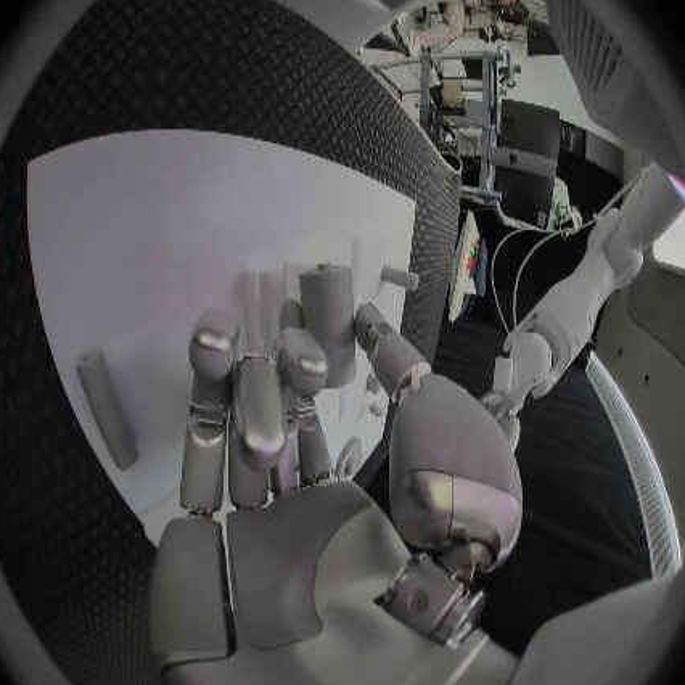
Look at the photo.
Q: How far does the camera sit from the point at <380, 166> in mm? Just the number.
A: 214
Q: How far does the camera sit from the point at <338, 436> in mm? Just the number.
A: 280
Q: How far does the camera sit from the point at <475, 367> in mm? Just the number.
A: 1880
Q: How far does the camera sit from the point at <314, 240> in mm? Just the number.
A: 163
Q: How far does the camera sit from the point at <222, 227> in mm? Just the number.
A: 105
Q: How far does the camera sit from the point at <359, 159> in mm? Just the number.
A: 185
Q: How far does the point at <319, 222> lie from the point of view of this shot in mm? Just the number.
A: 163
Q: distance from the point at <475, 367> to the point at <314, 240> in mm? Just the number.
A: 2177
